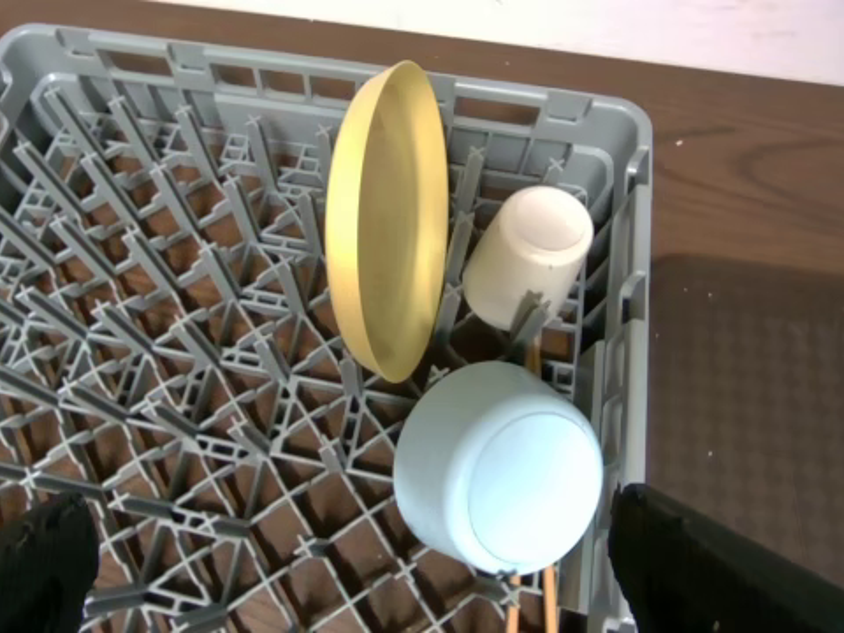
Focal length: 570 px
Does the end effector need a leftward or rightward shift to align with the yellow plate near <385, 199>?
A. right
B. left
A. right
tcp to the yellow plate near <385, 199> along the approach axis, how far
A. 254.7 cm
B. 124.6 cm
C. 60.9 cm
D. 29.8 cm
D. 29.8 cm
